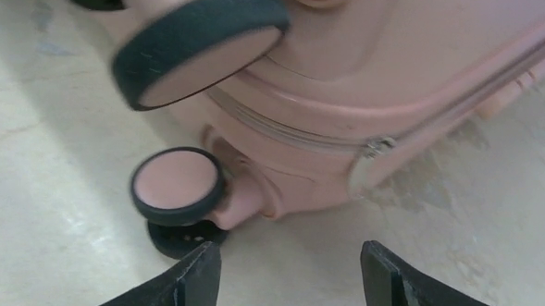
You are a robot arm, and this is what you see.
Operator: Pulled directly away from the camera, would the wheel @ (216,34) lead the way ahead of the silver zip slider?
[A] yes
[B] no
Robot: B
Operator: If the silver zip slider is tapped gently on its right side as the camera sees it, so it shifts a bit, are the wheel and the silver zip slider further apart or closer together afterwards?
[A] closer together
[B] further apart
Robot: A
Operator: If you listed the objects in the order a Hebrew reader scans a line, which comes last, the silver zip slider or the wheel?
[A] the silver zip slider
[B] the wheel
Robot: B
Operator: Using a depth slice that isolates whichever of the wheel and the silver zip slider is nearer, would the slice contain the silver zip slider?
[A] yes
[B] no
Robot: B
